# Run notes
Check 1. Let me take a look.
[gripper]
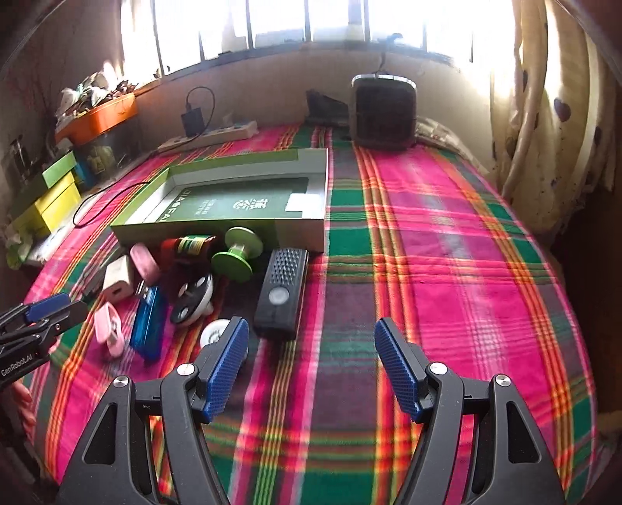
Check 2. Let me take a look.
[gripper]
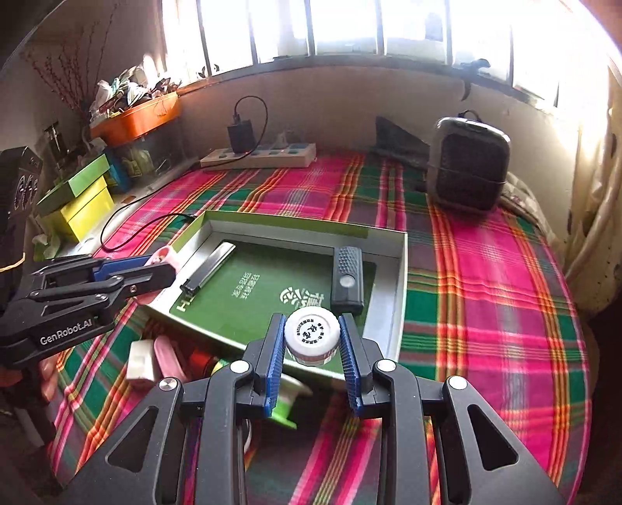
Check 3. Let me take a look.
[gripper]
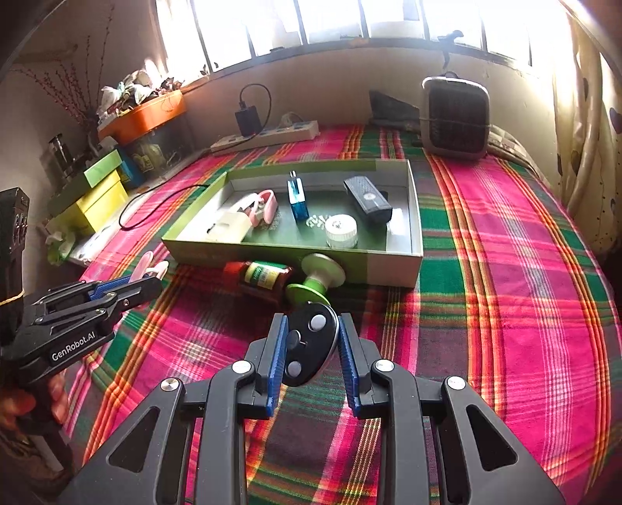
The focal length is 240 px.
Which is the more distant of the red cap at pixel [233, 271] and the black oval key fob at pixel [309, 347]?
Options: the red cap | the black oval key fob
the red cap
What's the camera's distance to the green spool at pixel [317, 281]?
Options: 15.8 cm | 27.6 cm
15.8 cm
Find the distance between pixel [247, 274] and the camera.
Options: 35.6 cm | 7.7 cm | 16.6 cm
16.6 cm
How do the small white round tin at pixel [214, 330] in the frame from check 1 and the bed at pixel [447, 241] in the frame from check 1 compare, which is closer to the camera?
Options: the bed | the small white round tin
the small white round tin
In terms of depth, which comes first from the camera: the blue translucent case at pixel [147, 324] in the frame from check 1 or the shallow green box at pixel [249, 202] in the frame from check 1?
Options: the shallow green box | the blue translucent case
the blue translucent case
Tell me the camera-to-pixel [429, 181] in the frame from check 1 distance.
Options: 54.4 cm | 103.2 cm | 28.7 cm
28.7 cm
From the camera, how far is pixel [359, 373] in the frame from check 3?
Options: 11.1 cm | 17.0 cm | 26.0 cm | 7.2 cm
7.2 cm
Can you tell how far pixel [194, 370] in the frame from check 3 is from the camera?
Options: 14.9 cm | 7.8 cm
14.9 cm
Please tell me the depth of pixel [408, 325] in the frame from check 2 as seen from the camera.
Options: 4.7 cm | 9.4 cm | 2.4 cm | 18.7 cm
18.7 cm
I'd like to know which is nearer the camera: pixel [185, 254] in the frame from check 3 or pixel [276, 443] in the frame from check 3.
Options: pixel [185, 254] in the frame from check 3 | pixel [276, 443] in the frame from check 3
pixel [276, 443] in the frame from check 3
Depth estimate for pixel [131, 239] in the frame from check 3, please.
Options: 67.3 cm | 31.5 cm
31.5 cm
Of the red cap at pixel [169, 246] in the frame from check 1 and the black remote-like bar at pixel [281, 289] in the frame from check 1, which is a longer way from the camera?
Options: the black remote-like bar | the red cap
the red cap
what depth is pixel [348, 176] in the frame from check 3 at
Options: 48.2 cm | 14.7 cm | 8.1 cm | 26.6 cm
26.6 cm
